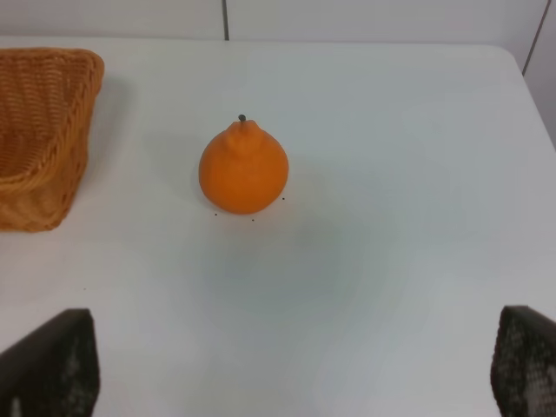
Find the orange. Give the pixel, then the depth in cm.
<244, 168>, 45 centimeters
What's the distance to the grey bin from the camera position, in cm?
Can't see any grey bin.
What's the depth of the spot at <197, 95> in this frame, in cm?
62
